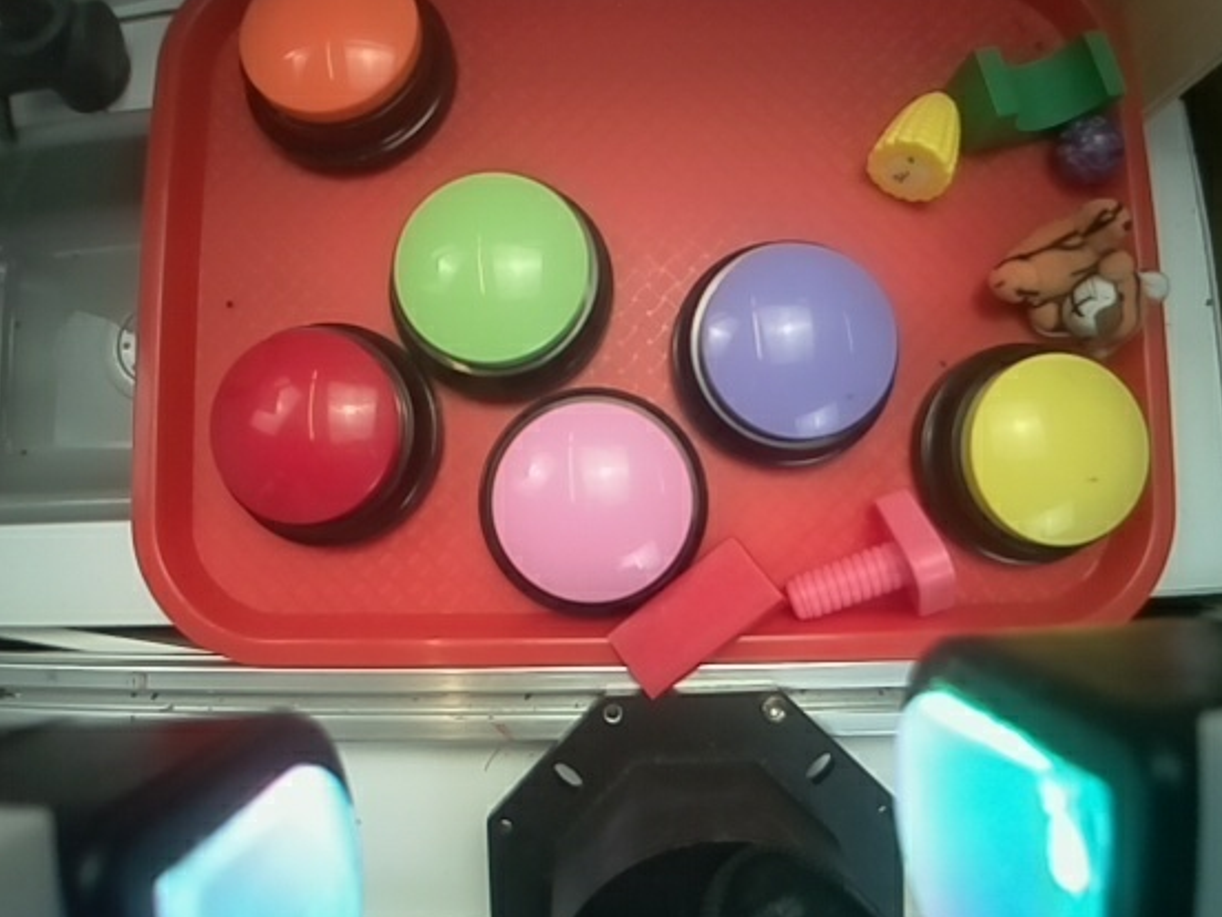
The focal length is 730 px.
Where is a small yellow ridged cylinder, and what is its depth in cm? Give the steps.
Pixel: (913, 147)
Opposite edges: (887, 194), (955, 109)
Span in the image = √((955 - 887)² + (194 - 109)²) = 109 px
Real span ≈ 4.1 cm
Distance = focal length · real span / span in the image = 730 · 4.1 / 109 = 27.5 cm
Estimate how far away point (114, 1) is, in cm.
29.0
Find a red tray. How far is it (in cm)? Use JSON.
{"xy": [687, 109], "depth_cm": 29.5}
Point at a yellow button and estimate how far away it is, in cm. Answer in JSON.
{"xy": [1052, 448], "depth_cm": 25.3}
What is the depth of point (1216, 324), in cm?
30.1
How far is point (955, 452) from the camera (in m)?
0.264
